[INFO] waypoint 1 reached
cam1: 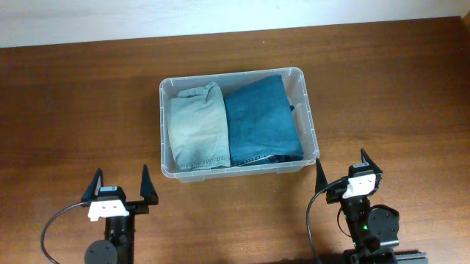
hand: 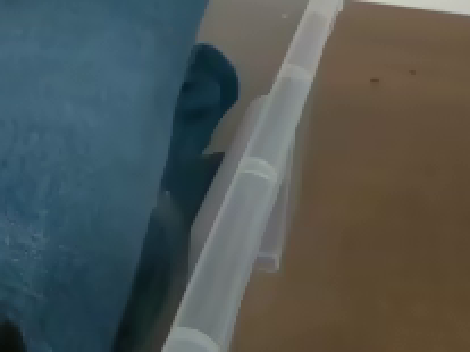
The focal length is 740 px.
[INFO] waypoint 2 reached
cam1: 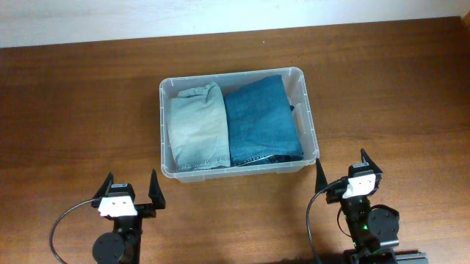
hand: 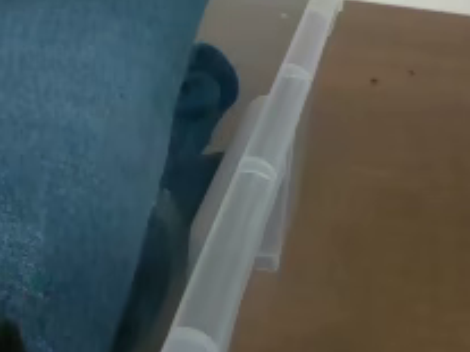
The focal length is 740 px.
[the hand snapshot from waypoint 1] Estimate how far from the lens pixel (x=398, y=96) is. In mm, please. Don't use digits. Four hundred seventy-eight millimetres.
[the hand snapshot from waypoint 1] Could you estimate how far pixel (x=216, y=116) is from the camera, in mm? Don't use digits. Three hundred nineteen millimetres.
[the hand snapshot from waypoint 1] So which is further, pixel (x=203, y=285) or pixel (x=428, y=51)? Pixel (x=428, y=51).
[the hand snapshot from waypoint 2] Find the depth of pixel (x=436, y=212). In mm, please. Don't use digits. Three hundred eighty-three millimetres.
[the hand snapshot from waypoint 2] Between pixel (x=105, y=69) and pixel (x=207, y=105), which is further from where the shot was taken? Pixel (x=207, y=105).
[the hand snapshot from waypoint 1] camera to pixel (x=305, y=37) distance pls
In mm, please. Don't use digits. Two hundred forty-six millimetres.
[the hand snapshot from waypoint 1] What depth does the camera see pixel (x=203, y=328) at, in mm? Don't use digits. One hundred forty-eight millimetres.
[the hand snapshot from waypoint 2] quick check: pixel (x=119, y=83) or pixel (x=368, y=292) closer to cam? Pixel (x=119, y=83).
